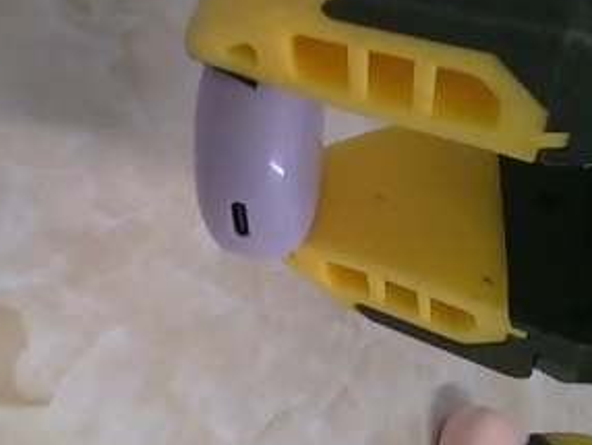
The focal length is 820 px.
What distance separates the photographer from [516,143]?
12.4cm

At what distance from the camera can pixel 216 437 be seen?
239mm

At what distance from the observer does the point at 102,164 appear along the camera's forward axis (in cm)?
22.2

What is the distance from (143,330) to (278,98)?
0.335 ft

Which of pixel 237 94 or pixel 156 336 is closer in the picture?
pixel 237 94

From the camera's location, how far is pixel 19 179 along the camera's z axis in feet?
0.646

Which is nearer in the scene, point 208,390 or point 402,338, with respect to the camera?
point 208,390

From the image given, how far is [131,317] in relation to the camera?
0.220m

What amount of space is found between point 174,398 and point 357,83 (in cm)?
12.8

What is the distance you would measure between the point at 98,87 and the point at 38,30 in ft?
0.079

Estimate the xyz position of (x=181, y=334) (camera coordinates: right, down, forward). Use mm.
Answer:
(-33, 32, 235)

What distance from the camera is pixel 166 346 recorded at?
9.01 inches

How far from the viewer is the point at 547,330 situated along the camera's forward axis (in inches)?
6.45

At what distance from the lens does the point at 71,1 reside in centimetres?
22.3

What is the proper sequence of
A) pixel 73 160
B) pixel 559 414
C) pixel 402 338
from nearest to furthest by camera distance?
1. pixel 73 160
2. pixel 402 338
3. pixel 559 414

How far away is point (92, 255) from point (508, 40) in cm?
13.5

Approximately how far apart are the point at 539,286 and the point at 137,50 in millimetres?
137

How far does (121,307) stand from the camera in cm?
21.7

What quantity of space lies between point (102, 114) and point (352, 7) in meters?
0.125

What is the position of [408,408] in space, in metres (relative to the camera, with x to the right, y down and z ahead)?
(0.043, 0.073, 0.335)

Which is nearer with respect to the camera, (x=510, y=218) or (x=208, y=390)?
(x=510, y=218)

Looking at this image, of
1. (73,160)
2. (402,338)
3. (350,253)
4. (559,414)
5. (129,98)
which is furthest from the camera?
(559,414)

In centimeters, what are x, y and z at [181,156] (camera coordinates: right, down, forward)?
(-3.6, -2.1, 25.0)
